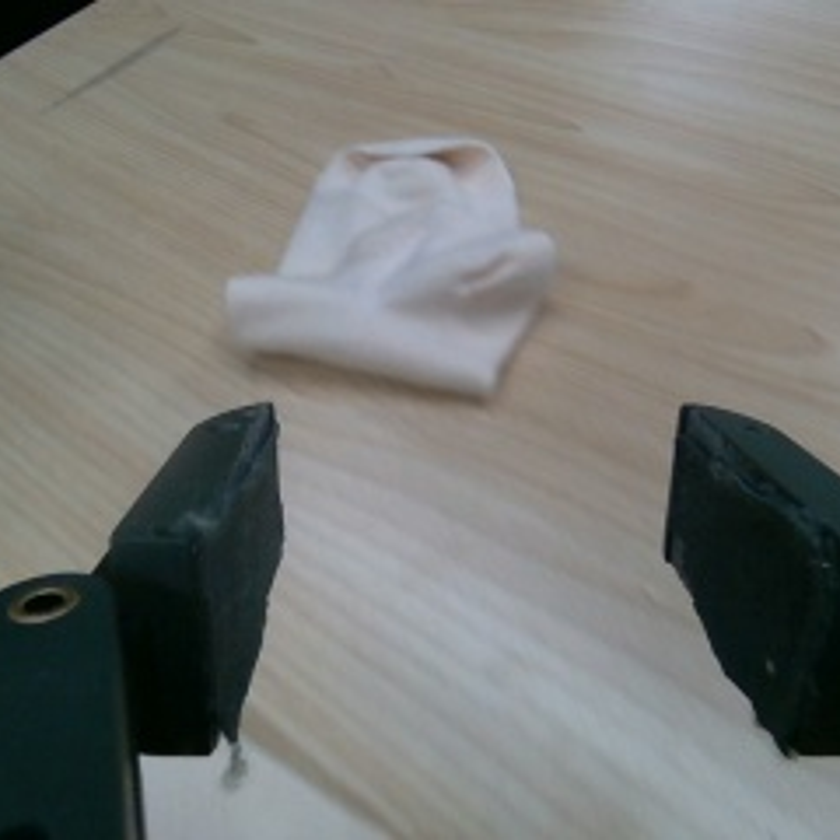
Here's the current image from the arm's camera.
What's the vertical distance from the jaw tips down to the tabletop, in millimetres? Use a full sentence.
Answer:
To bring its tips level with the tabletop, the hand must descend 81 millimeters.
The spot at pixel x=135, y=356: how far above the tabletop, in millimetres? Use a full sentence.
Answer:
Measured up from the tabletop, the spot at pixel x=135, y=356 is at 0 millimeters.
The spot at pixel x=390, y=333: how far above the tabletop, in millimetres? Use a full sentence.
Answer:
Measured up from the tabletop, the spot at pixel x=390, y=333 is at 16 millimeters.
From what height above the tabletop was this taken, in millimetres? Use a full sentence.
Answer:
The camera is 176 millimeters above the tabletop.
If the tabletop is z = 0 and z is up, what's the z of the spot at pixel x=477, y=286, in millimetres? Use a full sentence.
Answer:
The spot at pixel x=477, y=286 is 19 millimeters above the tabletop.
